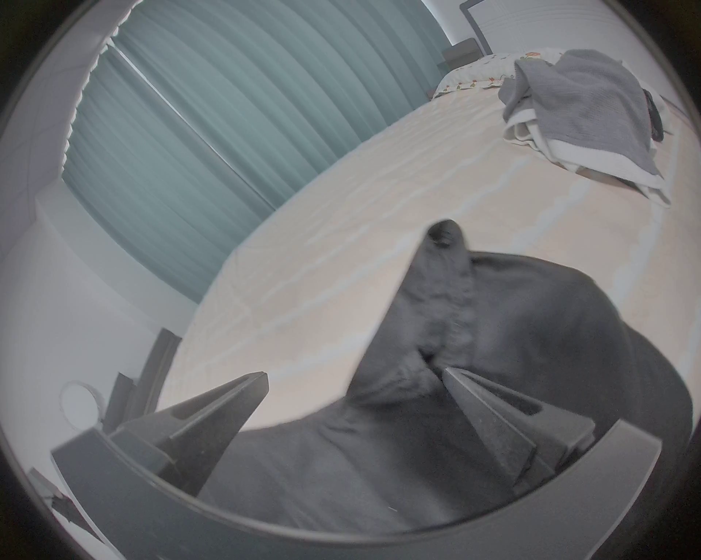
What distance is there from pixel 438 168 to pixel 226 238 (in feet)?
5.607

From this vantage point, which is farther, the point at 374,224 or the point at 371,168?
the point at 371,168

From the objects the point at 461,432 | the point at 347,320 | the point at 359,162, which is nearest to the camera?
the point at 461,432

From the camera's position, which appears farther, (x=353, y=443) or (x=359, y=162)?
(x=359, y=162)

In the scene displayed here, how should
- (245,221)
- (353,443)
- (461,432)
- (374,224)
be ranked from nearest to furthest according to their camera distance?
(461,432)
(353,443)
(374,224)
(245,221)

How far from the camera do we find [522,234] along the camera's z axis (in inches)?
4.40

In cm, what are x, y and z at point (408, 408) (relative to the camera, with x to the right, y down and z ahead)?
(3.4, 7.5, 9.5)

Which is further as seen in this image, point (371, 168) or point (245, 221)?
point (245, 221)

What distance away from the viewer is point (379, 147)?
21.42 inches

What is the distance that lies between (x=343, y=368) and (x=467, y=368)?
0.301 feet

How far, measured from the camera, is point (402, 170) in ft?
1.015

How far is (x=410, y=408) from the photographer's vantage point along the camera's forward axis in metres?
0.094

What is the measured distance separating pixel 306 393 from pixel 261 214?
1.485 meters

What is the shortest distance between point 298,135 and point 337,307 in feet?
4.240

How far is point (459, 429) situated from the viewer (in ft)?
0.239

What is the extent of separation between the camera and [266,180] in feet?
3.880

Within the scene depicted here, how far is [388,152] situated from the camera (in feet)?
1.432

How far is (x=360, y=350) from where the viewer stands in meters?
0.145

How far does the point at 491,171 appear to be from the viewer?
169mm

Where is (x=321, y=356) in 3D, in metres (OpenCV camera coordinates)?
(-0.026, 0.070, 0.165)

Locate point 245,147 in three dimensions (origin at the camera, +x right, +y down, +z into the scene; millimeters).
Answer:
(-693, -879, 1005)

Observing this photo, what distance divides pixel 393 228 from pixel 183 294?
2618mm

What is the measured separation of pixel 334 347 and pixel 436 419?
10.1 centimetres
